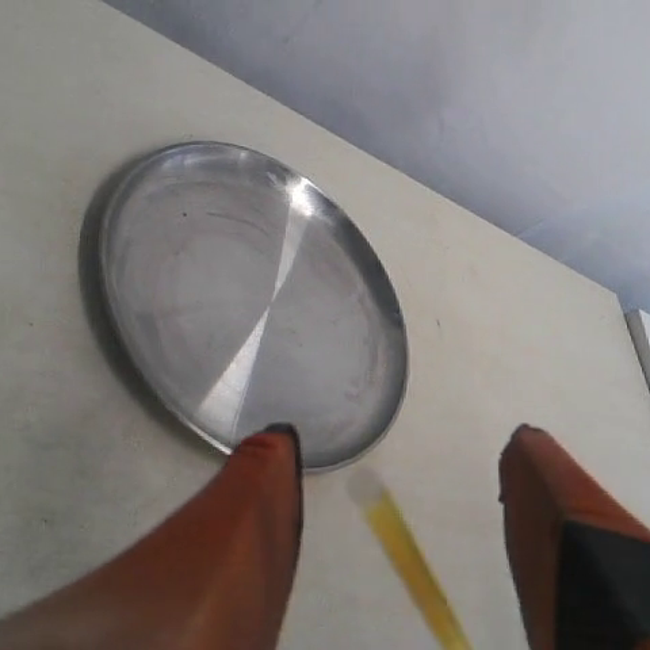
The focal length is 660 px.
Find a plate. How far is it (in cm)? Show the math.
Position in the image: (255, 308)
Edge pixels: (139, 162), (365, 450)
Apparent span = √((365 - 139)² + (450 - 162)²) = 366 px
Physical span ≈ 24.9 cm
Depth = focal length × physical span / apparent span = 660 × 24.9 / 366 = 44.9 cm
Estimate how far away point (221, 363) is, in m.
0.432
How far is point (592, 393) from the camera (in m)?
0.794
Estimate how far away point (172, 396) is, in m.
0.391
